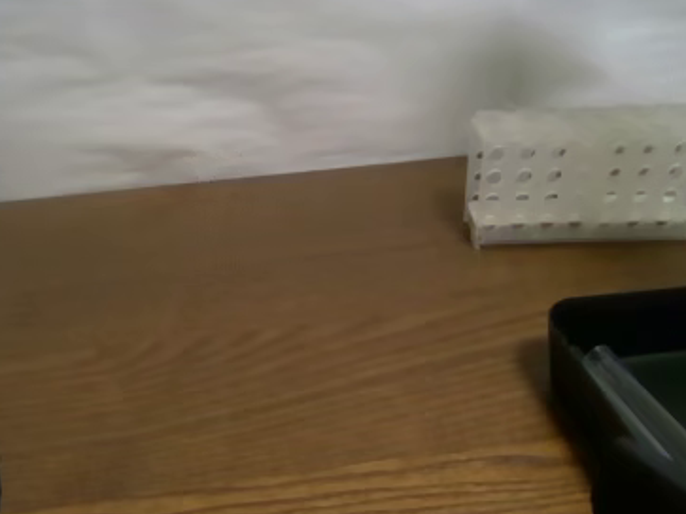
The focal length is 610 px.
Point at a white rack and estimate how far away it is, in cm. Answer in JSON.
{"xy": [583, 172], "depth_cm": 46.3}
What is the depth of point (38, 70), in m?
0.568
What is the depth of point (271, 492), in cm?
30.0
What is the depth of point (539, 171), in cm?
46.0
